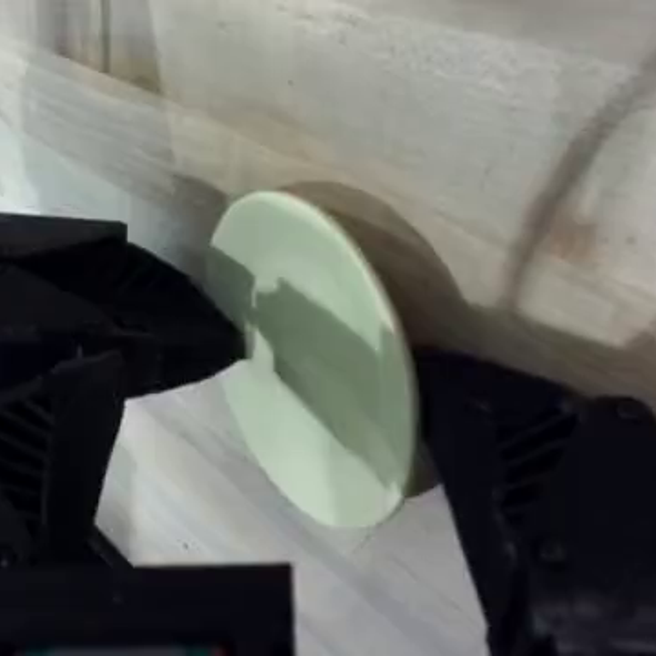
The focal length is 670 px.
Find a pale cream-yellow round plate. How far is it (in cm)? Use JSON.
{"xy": [321, 389], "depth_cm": 21.8}
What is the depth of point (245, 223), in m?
0.23
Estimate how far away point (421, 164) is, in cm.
18.5
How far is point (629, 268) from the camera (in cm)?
15.5
